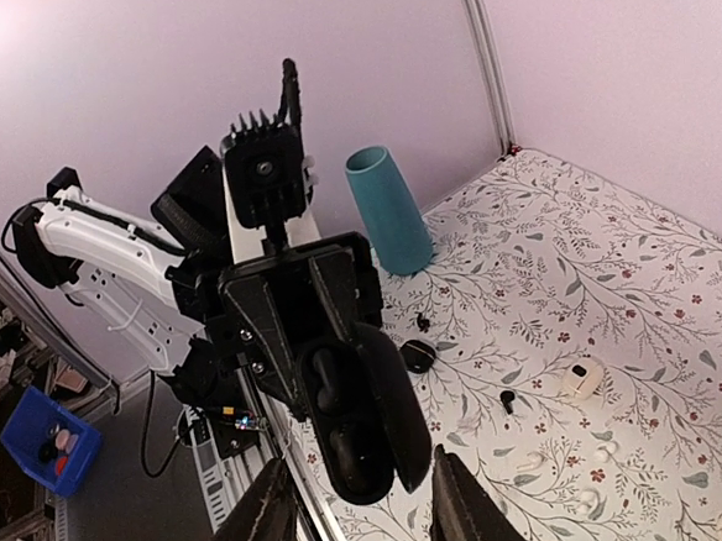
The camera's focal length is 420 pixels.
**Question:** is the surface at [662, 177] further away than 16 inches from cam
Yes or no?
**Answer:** Yes

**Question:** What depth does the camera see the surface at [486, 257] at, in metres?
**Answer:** 0.681 metres

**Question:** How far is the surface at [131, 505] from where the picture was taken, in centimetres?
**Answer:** 55.4 centimetres

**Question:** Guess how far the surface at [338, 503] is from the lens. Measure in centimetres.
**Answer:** 47.4 centimetres

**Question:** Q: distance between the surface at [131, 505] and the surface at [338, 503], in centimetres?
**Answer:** 37.3 centimetres

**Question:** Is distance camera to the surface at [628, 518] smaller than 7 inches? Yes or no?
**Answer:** No

